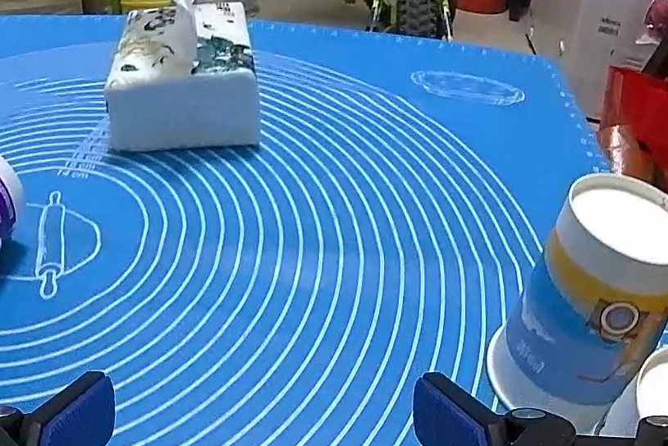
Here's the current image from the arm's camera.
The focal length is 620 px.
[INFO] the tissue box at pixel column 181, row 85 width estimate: 8.6cm
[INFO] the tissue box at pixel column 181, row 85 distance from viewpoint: 34.1cm
